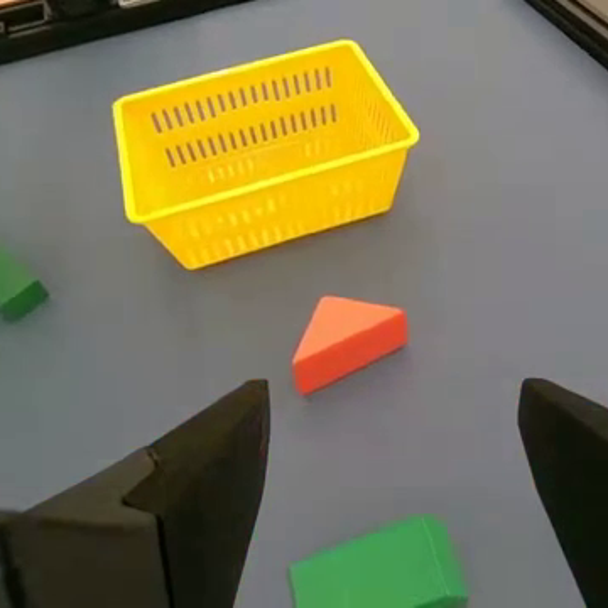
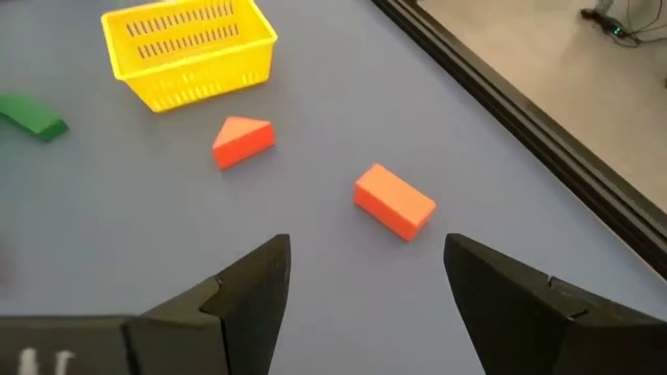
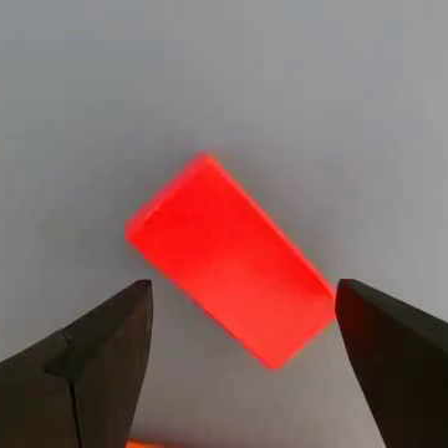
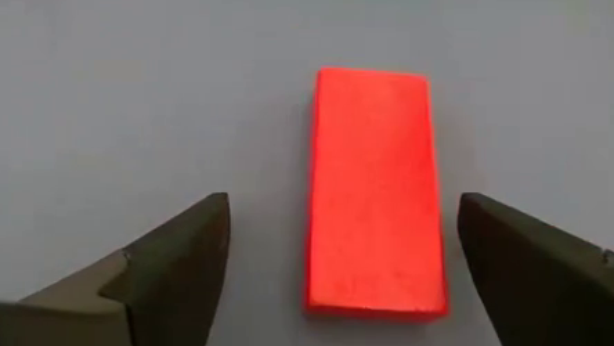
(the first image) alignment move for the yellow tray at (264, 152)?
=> 61 mm to the left, 25 mm up
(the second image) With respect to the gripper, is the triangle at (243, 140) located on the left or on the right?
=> left
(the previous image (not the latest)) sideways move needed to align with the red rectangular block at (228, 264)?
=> 4 mm to the left
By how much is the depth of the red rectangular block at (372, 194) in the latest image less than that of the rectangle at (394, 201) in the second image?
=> 165 mm
